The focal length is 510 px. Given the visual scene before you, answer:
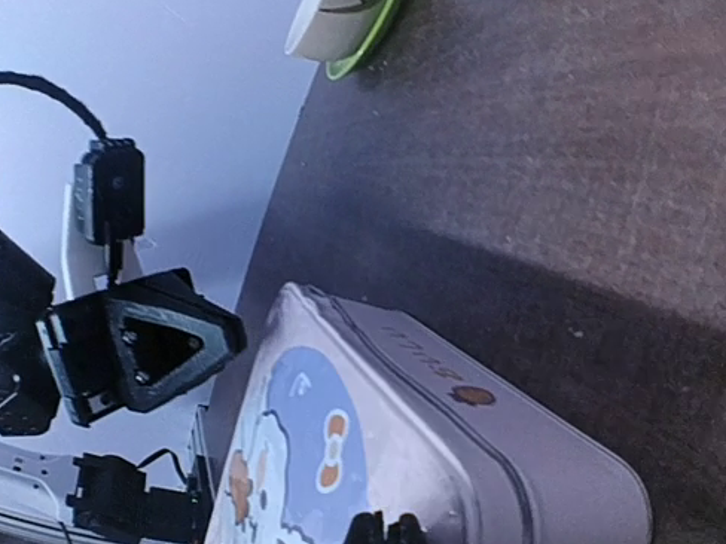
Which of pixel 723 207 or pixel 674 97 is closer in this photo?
pixel 723 207

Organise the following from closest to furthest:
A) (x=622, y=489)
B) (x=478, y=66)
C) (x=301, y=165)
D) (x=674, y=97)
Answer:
(x=622, y=489), (x=674, y=97), (x=478, y=66), (x=301, y=165)

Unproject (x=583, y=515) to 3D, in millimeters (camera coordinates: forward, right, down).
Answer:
(92, 46, 52)

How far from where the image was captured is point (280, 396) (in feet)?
0.623

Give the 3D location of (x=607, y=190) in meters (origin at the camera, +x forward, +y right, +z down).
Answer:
(0.147, 0.078, -0.026)

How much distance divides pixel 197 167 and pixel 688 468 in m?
0.641

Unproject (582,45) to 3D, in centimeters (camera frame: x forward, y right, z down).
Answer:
(17.2, 8.6, -9.0)

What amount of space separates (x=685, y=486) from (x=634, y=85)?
12.5cm

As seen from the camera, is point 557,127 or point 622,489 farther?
point 557,127

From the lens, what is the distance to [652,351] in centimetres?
11.9

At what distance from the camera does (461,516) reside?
85 mm

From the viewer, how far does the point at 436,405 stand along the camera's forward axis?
12.2 centimetres

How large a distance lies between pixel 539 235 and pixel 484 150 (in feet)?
0.209

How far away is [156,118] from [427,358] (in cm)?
57.5

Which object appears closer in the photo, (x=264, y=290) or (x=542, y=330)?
(x=542, y=330)

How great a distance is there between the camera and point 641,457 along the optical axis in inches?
4.38

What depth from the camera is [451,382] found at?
14.6 cm

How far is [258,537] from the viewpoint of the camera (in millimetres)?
168

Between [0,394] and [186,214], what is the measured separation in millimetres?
390

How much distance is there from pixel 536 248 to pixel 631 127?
0.055 m

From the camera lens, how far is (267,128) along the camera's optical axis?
656 millimetres

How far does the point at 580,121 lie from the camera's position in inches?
6.52

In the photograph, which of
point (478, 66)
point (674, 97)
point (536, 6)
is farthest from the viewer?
point (478, 66)
